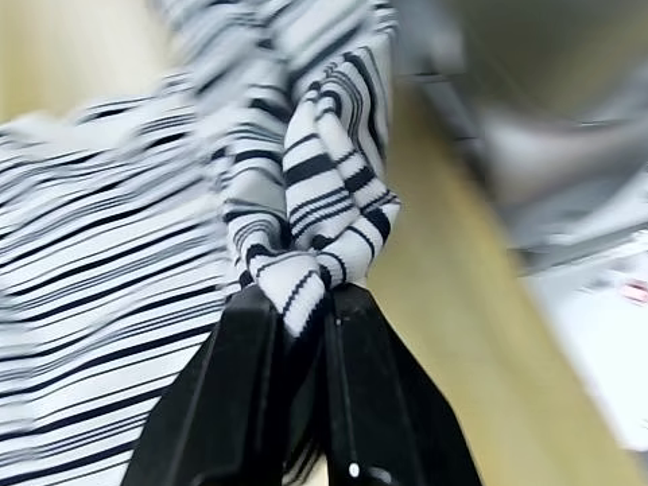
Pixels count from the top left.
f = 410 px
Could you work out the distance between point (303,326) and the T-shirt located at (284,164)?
1.9 in.

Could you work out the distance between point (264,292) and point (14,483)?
6.7 in.

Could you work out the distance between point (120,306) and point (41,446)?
2.6 in.

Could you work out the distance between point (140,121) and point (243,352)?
7.9 in.

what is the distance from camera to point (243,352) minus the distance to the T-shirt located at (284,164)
-1.7 in.

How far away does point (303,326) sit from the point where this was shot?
2.7 in.

